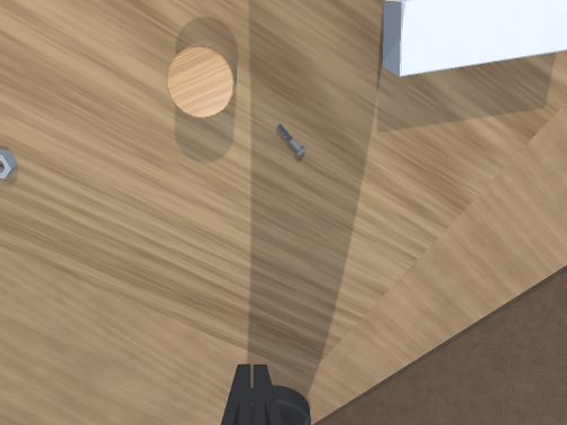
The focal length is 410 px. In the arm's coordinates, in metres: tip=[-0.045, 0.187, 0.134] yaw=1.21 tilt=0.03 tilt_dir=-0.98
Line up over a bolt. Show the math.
Bolt: at (291, 140)
Where the gripper would land: (257, 140)
Gap right in the image ≈ 0.025 m
Gap up in the image ≈ 0.002 m
Image right, in the arm's axes = (cos(yaw), sin(yaw)) = (cos(1.21), sin(1.21)) = (0.353, 0.936)
Image up, in the arm's axes = (-sin(yaw), cos(yaw)) = (-0.936, 0.353)
Move = gap right · image right + gap up · image up = 0.025 · (0.353, 0.936) + 0.002 · (-0.936, 0.353) = (0.007, 0.024) m
New position = tip + move = (-0.045, 0.187) + (0.007, 0.024) = (-0.038, 0.211) m
Length of the move = √(0.007² + 0.024²) = 0.025 m
Lined up before moving (within 0.02 m)? 0.025 ≥ 0.02, so no
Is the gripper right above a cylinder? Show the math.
Cylinder: at (202, 79)
Where the gripper would land: (257, 140)
Gap right in the image ≈ -0.033 m
Gap up in the image ≈ 0.050 m
Image right, in the arm's axes = (cos(yaw), sin(yaw)) = (cos(1.21), sin(1.21)) = (0.353, 0.936)
Image up, in the arm's axes = (-sin(yaw), cos(yaw)) = (-0.936, 0.353)
Move = gap right · image right + gap up · image up = -0.033 · (0.353, 0.936) + 0.050 · (-0.936, 0.353) = (-0.058, -0.013) m
New position = tip + move = (-0.045, 0.187) + (-0.058, -0.013) = (-0.103, 0.174) m
Length of the move = √((-0.058)² + (-0.013)²) = 0.059 m
Lined up (within 0.02 m)? 0.059 ≥ 0.02, so no
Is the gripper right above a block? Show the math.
Block: at (476, 24)
Where the gripper would land: (257, 140)
Gap right in the image ≈ 0.121 m
Gap up in the image ≈ 0.079 m
Image right, in the arm's axes = (cos(yaw), sin(yaw)) = (cos(1.21), sin(1.21)) = (0.353, 0.936)
Image up, in the arm's axes = (-sin(yaw), cos(yaw)) = (-0.936, 0.353)
Move = gap right · image right + gap up · image up = 0.121 · (0.353, 0.936) + 0.079 · (-0.936, 0.353) = (-0.031, 0.141) m
New position = tip + move = (-0.045, 0.187) + (-0.031, 0.141) = (-0.076, 0.328) m
Length of the move = √((-0.031)² + 0.141²) = 0.144 m
Lined up (within 0.02 m)? 0.144 ≥ 0.02, so no
